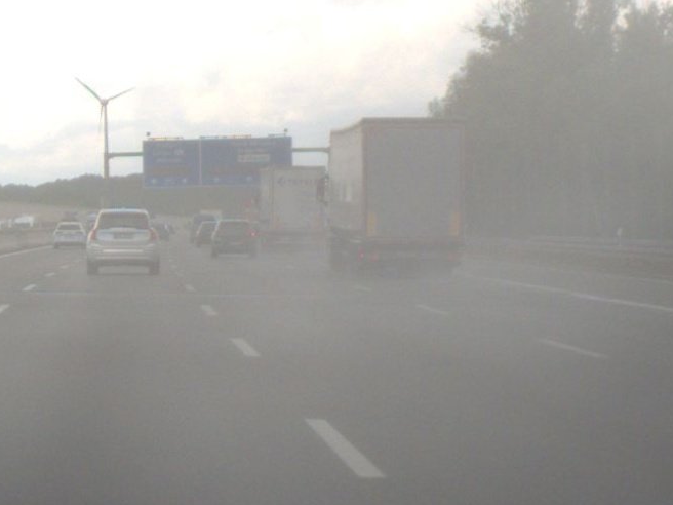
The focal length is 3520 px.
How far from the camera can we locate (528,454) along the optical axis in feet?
73.4

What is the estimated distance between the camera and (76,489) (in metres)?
19.2

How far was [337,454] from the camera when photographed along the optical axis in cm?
2227

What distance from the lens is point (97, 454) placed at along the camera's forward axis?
72.2 feet

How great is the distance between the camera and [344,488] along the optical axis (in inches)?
760

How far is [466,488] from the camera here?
64.0 feet

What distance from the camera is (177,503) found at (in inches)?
726

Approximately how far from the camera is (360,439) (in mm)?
23893

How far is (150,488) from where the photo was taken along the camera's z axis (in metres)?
19.2
